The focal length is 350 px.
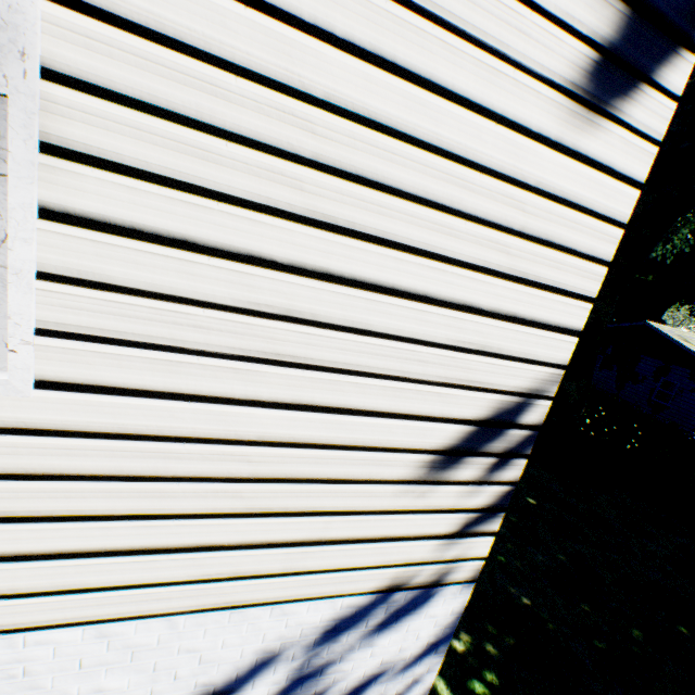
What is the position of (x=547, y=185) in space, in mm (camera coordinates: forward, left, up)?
(1354, -780, 632)

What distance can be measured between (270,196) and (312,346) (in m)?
0.52

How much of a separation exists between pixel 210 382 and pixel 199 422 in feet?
0.52

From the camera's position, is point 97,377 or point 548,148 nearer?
point 97,377

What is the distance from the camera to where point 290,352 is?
1261 millimetres

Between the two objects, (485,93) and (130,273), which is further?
(485,93)

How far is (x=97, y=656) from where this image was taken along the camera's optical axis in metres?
1.42

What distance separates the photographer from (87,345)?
107cm

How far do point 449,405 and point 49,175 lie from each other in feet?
5.14

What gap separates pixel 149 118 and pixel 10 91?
295mm

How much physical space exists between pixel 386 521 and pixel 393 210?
139 centimetres

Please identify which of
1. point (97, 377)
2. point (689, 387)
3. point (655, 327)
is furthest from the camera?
point (655, 327)

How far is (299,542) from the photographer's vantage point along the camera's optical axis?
5.07 ft

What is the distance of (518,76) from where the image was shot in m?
1.19

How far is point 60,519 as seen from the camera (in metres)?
1.21

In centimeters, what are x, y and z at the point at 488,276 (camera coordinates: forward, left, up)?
(140, -57, 29)

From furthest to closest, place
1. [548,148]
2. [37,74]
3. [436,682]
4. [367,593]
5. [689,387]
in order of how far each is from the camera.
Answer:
1. [689,387]
2. [436,682]
3. [367,593]
4. [548,148]
5. [37,74]

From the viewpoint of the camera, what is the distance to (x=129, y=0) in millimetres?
859

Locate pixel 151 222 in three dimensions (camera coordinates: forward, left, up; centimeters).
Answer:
(101, 57, 37)

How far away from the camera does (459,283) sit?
1.38m

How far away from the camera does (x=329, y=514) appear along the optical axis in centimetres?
155

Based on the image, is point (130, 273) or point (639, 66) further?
point (639, 66)

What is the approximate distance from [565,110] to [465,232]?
1.86 ft
